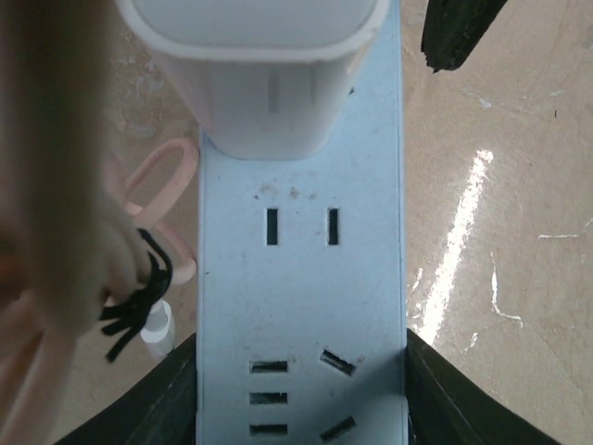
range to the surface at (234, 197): 8cm
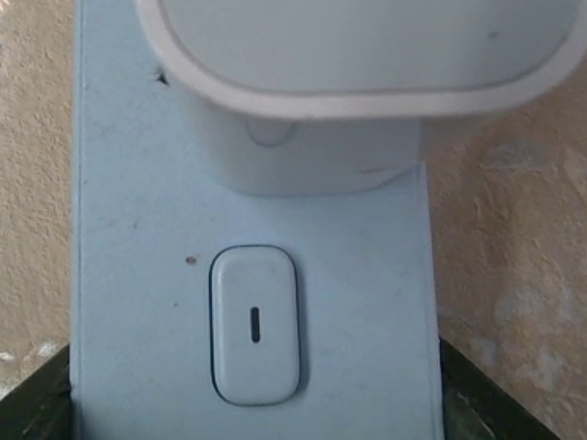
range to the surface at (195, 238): 8cm
